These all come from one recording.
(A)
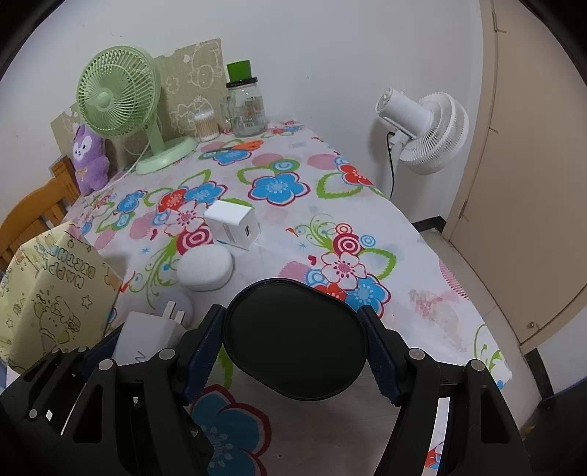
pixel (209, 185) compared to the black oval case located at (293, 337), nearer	The black oval case located at (293, 337)
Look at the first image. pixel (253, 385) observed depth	134 millimeters
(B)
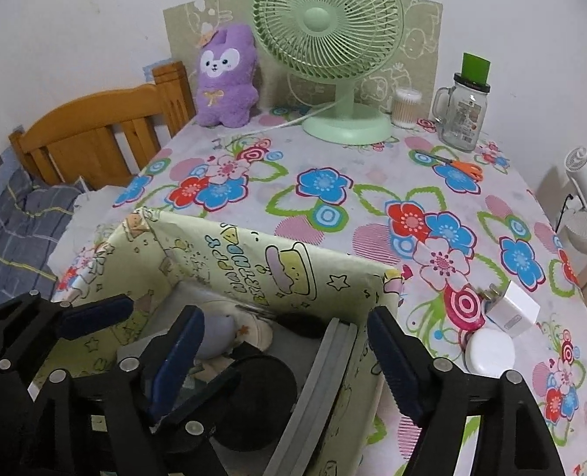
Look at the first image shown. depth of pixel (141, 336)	105 millimeters
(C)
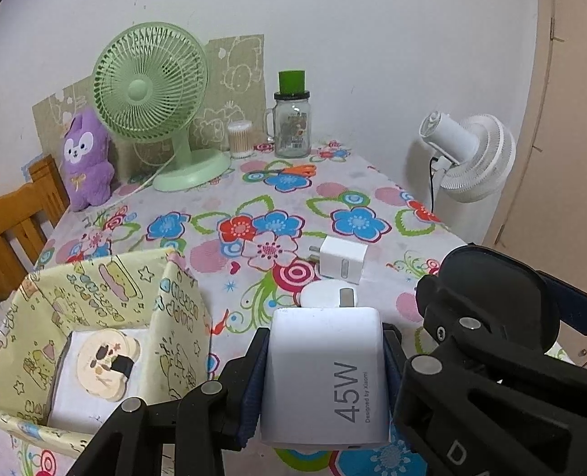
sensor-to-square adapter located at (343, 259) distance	274 millimeters
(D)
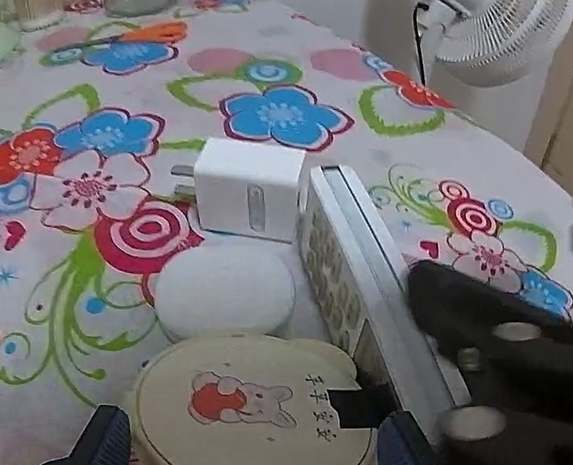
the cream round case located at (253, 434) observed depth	128 millimeters
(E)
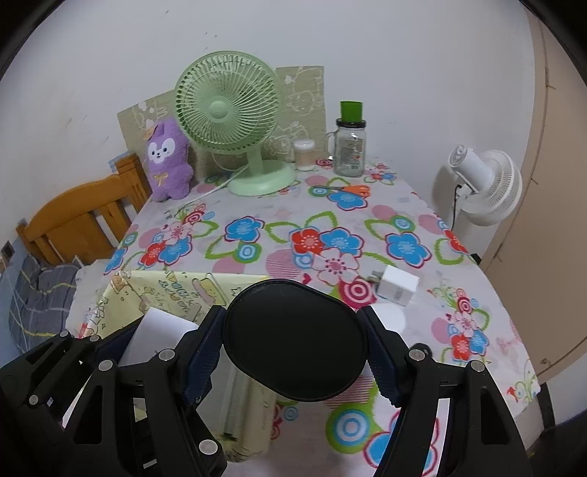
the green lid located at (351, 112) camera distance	423 millimeters
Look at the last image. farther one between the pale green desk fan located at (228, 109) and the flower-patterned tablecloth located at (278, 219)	The flower-patterned tablecloth
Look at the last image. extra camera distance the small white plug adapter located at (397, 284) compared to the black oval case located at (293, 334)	146 millimeters
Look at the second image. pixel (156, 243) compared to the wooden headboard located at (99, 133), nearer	Pixel (156, 243)
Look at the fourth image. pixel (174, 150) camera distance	280 millimeters
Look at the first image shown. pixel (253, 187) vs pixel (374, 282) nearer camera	Pixel (374, 282)
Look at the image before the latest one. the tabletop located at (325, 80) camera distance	352 millimeters
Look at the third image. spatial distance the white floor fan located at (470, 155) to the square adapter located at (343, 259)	612 millimeters
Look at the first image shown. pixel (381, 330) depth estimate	90 millimeters
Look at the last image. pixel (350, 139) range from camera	464 millimeters
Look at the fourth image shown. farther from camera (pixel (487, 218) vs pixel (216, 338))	Pixel (487, 218)
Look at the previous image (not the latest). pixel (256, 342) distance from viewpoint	164 millimeters
